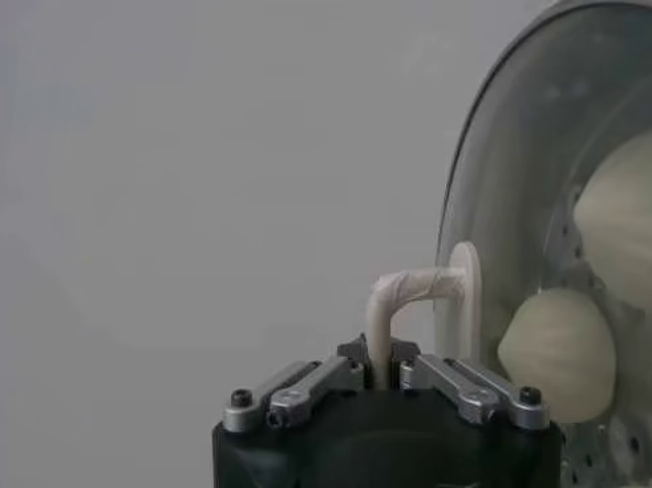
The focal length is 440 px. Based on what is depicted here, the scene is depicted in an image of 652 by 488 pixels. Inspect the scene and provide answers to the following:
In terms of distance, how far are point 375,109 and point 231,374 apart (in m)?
0.357

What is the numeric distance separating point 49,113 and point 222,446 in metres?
0.517

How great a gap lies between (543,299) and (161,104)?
0.464 metres

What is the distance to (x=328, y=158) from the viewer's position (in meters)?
0.527

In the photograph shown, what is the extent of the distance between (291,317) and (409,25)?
1.269ft

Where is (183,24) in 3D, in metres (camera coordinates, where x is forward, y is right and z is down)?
(0.531, -0.170, -0.263)

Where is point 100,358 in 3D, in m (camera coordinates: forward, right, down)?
(0.503, -0.254, 0.129)

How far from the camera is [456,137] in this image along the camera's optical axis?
0.531 m

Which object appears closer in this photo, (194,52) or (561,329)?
(561,329)

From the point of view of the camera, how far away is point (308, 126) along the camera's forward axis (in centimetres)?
52.9

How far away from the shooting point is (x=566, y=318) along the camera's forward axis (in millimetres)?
233

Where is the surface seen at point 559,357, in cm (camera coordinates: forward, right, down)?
(22.5, 12.5, 6.1)

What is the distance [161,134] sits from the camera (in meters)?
0.521

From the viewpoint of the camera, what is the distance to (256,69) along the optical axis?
1.744 feet

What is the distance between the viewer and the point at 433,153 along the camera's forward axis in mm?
530

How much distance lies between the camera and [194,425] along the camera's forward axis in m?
0.501

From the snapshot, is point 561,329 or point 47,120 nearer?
point 561,329

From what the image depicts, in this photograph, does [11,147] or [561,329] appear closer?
[561,329]

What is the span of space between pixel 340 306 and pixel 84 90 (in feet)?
1.282

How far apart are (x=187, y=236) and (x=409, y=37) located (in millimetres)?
363

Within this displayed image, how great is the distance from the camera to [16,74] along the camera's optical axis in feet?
1.700
